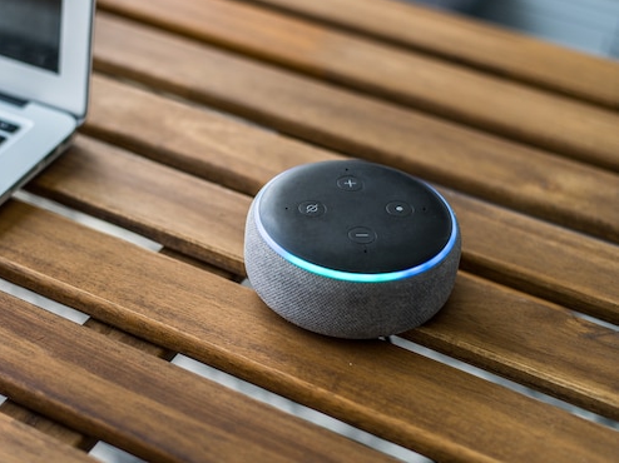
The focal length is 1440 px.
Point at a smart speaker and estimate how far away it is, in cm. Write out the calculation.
Location: (352, 249)
Opposite edges: (247, 234), (457, 262)
Size in pixels = √((457 - 247)² + (262 - 234)²) = 212 px
Physical size ≈ 9.9 cm
Distance from the camera = focal length × physical size / size in pixels = 1440 × 9.9 / 212 = 67.2 cm
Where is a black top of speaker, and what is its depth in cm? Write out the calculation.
Location: (355, 217)
Opposite edges: (257, 207), (452, 229)
Size in pixels = √((452 - 257)² + (229 - 207)²) = 196 px
Physical size ≈ 9.3 cm
Distance from the camera = focal length × physical size / size in pixels = 1440 × 9.3 / 196 = 68.3 cm
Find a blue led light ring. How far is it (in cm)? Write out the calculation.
Location: (360, 275)
Opposite edges: (265, 240), (447, 253)
Size in pixels = √((447 - 265)² + (253 - 240)²) = 182 px
Physical size ≈ 8.3 cm
Distance from the camera = focal length × physical size / size in pixels = 1440 × 8.3 / 182 = 65.7 cm
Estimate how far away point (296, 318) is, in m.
0.675
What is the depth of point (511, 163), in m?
0.824
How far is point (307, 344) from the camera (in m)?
0.677
